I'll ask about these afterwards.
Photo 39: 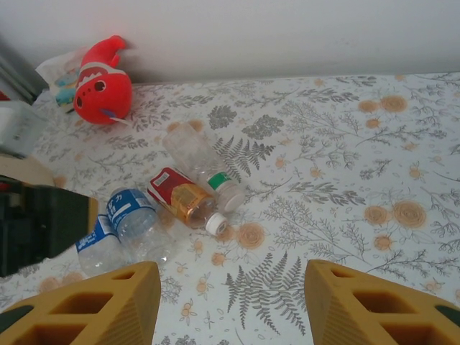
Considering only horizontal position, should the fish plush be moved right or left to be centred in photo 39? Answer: Right
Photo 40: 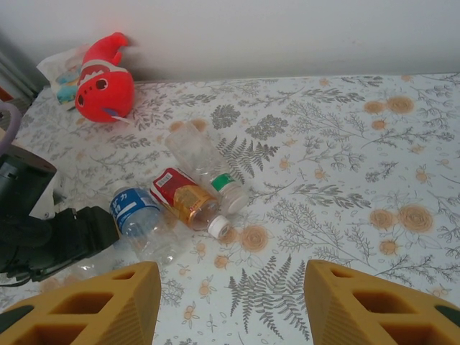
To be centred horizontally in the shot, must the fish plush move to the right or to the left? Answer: Right
